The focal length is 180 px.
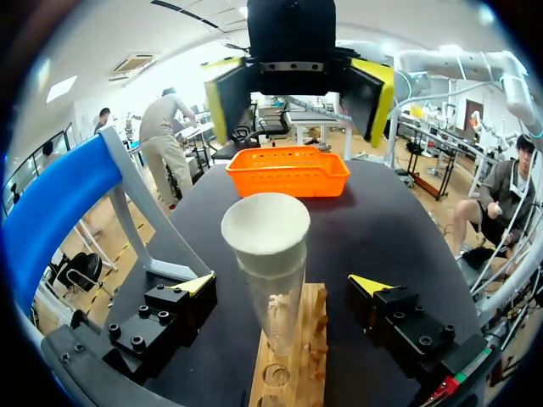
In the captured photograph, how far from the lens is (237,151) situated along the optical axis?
1.76 meters

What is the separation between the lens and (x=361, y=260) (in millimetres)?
281

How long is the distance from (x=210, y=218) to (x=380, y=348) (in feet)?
1.38

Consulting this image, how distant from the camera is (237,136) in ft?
6.58

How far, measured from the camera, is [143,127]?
1.17 metres

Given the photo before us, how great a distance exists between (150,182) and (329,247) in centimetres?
338.5

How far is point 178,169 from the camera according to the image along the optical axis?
4.814 ft

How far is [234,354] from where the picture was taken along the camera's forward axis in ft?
0.57

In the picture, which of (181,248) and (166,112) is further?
(166,112)

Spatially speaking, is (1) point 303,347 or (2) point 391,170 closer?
(1) point 303,347

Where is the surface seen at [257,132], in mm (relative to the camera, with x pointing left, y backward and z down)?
(233, -1751, -830)

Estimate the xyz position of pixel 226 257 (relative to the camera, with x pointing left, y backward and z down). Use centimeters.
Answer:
(9.8, -31.2, 8.3)

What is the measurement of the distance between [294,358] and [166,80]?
6.10m

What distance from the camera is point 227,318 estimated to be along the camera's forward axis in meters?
0.22

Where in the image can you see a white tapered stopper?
(265, 225)

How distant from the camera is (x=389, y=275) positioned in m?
0.25

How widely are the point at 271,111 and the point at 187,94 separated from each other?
2999 mm

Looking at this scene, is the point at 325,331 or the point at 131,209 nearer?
the point at 325,331
